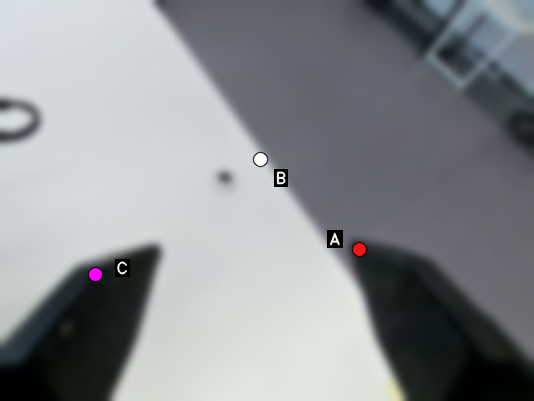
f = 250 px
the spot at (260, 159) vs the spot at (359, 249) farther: spot at (260, 159)
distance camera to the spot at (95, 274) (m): 0.066
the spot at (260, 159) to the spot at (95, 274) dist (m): 0.538
